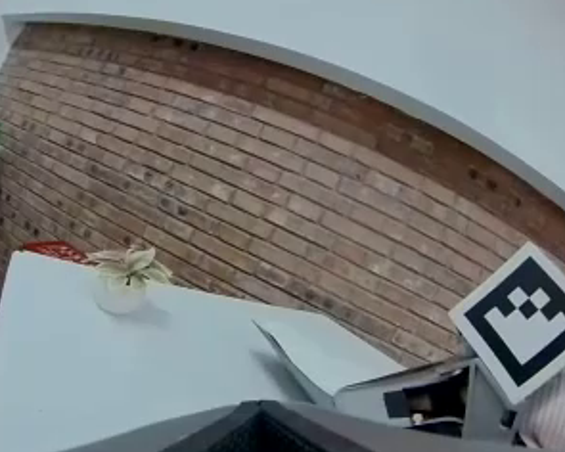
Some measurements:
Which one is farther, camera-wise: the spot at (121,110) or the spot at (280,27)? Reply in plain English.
The spot at (121,110) is the farther one.

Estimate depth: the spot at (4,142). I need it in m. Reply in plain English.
Estimated at 1.046 meters.

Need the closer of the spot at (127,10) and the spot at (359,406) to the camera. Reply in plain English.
The spot at (359,406) is closer.

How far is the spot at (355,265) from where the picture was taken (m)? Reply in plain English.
0.872 meters, roughly.

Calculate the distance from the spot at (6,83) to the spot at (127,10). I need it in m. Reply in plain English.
Close to 0.909 meters.

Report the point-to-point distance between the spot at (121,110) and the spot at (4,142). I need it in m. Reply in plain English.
Best guess: 0.741 meters.

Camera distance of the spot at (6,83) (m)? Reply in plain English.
Its depth is about 1.084 meters.

